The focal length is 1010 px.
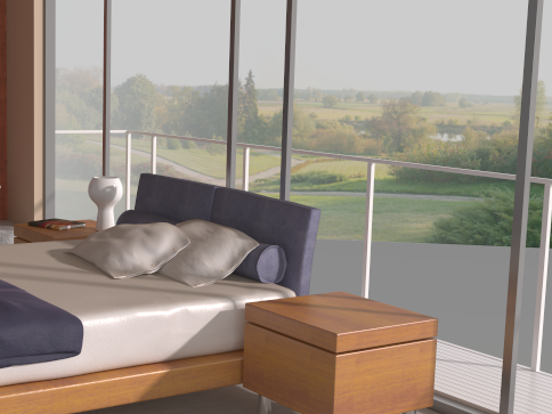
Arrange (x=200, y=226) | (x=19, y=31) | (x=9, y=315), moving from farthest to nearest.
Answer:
(x=19, y=31)
(x=200, y=226)
(x=9, y=315)

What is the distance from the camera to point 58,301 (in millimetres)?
4333

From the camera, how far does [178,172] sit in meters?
25.3

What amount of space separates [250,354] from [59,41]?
71.4 ft

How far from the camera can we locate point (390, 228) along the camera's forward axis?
993 inches

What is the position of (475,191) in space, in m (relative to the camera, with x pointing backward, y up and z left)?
(-25.00, 0.38, -4.85)

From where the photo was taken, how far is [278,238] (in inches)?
198

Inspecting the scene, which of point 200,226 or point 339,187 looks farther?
point 339,187

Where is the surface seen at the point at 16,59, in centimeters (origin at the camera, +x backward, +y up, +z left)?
(-842, 124, 218)

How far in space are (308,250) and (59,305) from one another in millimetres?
1260

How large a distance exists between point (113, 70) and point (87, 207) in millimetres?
3510

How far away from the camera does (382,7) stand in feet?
80.6

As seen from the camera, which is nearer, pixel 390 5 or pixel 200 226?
pixel 200 226

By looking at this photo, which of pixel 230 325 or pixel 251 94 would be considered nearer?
pixel 230 325

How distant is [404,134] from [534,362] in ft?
65.0

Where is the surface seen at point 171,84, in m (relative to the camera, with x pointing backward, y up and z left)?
(-25.03, 3.02, 2.59)

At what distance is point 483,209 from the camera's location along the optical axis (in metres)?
25.1

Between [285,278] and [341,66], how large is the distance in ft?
66.3

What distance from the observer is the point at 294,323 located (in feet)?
13.8

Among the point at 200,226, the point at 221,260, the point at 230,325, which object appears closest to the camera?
the point at 230,325

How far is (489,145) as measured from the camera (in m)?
24.9

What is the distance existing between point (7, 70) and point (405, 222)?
17530 millimetres

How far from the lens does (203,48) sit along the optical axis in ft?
81.6
